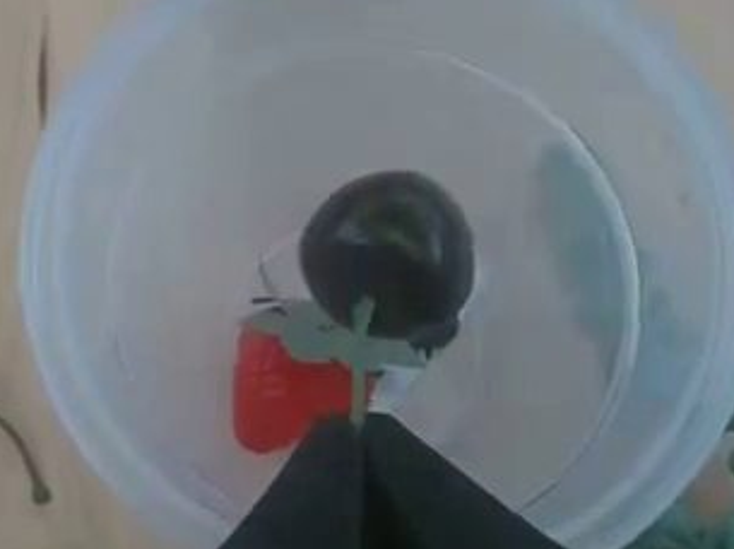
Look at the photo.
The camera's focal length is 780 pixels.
Compared to the dark cherry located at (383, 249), which way vertically is the red strawberry located at (287, 393) in the image, down or up? Return JSON.

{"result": "down"}

Can you confirm whether the dark cherry is wider than 1.6 cm? Return JSON.

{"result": true}

Answer up or down. In the frame, which way is the small round translucent plastic tub located at (369, 44) from the red strawberry located at (287, 393)? Return JSON.

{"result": "up"}

